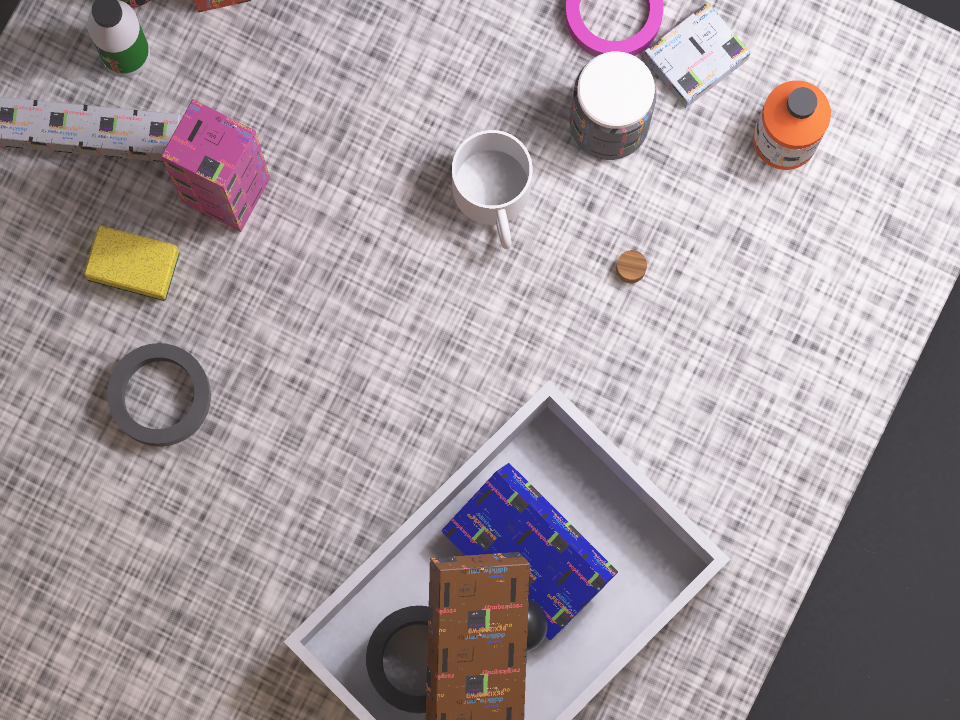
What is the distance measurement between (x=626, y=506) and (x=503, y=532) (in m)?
0.146

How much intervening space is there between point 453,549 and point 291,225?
388mm

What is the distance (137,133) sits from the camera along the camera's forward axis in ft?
9.126

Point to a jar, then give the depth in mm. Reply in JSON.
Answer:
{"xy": [612, 105], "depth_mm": 2687}

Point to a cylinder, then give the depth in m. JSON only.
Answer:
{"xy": [631, 266], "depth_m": 2.778}

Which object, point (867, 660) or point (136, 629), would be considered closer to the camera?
point (136, 629)

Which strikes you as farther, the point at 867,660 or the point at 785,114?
the point at 867,660

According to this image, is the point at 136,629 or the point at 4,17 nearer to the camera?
the point at 136,629

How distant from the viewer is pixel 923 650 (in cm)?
366.8

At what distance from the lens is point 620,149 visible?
9.092ft

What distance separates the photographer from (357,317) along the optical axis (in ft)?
9.146

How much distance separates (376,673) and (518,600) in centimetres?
18.3

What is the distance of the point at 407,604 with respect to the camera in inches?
107.62

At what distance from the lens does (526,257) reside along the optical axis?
9.185 ft

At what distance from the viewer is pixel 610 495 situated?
275.4cm

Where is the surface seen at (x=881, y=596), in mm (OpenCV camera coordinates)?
(562, 331, 3681)

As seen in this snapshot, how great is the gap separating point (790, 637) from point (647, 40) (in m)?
1.152

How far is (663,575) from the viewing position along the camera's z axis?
2740mm

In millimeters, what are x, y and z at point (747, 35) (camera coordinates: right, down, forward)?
(289, -351, 2842)
